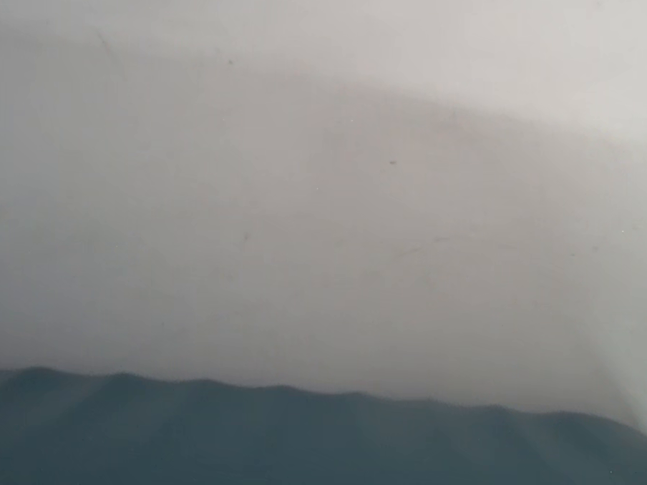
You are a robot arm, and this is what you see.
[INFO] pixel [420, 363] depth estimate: 11 cm
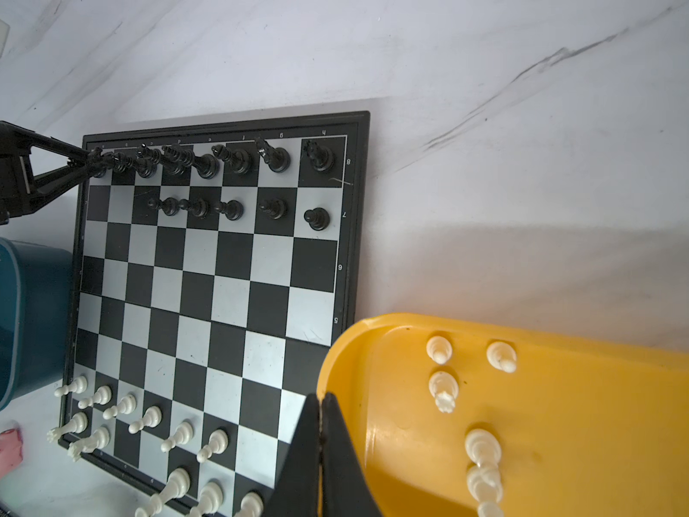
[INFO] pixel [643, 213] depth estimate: 18 cm
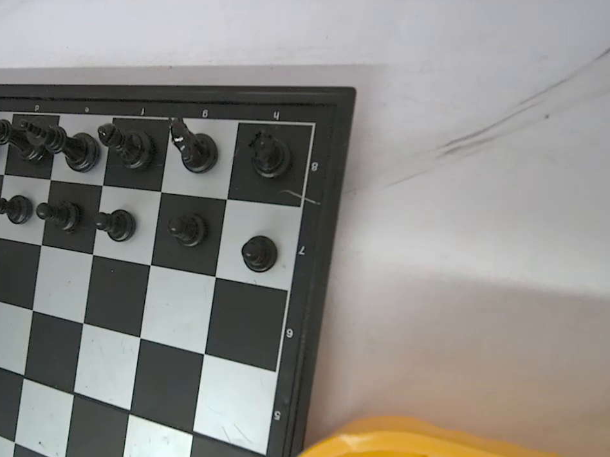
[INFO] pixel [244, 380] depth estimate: 20 cm
